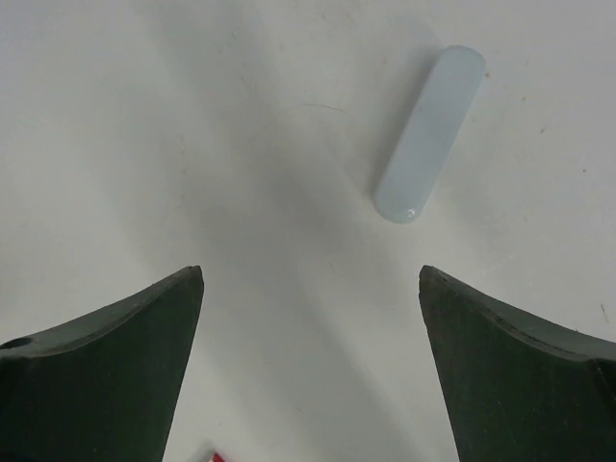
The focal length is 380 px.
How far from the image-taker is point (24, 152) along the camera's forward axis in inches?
12.47

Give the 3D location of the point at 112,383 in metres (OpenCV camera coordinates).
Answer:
(-0.045, 0.034, 0.084)

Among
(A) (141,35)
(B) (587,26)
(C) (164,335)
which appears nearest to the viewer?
(C) (164,335)

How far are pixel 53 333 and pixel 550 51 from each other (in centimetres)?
27.6

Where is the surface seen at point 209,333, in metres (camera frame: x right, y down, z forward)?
(-0.080, 0.077, 0.291)

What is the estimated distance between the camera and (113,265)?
1.005ft

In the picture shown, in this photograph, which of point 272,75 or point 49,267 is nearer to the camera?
point 272,75

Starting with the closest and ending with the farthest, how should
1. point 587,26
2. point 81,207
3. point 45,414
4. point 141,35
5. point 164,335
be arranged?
point 45,414, point 164,335, point 587,26, point 141,35, point 81,207

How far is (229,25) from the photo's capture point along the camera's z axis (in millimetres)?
264

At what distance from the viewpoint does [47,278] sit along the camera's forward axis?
1.064ft

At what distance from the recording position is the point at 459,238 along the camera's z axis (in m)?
0.24

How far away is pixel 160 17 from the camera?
27.5 cm

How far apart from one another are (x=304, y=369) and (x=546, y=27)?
27.1 centimetres

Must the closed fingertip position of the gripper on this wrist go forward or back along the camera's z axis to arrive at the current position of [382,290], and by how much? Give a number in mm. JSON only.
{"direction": "forward", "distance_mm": 108}

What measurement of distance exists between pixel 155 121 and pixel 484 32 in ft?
0.77

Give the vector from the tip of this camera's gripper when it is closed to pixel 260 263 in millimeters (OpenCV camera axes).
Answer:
(-37, 5, 126)

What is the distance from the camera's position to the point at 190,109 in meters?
0.28

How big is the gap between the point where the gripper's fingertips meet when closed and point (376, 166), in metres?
0.13

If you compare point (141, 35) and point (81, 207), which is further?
point (81, 207)

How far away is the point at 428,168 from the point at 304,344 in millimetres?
150

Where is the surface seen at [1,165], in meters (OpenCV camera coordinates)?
(-0.271, -0.060, 0.324)

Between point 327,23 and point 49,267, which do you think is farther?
point 49,267

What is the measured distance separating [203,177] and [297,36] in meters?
0.12

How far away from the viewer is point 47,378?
64mm

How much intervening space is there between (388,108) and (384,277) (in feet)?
0.37

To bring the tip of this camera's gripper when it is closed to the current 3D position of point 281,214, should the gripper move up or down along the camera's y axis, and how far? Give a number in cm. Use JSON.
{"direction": "up", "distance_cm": 3.1}

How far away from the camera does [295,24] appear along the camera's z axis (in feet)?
0.83
